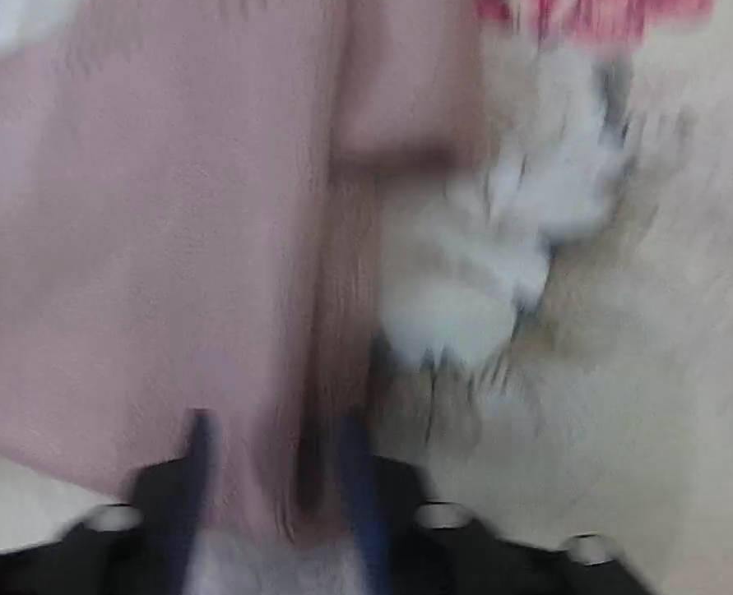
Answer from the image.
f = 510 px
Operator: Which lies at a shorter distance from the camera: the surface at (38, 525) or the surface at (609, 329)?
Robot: surface at (609, 329)
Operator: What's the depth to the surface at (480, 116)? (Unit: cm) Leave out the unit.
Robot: 14.2
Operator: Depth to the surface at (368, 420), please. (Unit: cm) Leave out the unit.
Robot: 13.4
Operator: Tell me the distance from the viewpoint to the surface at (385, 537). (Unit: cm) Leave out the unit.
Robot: 7.7
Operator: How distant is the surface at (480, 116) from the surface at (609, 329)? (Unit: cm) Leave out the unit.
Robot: 7.1
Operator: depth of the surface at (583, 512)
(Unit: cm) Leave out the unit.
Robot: 11.3
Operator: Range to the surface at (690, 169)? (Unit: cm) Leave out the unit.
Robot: 12.2
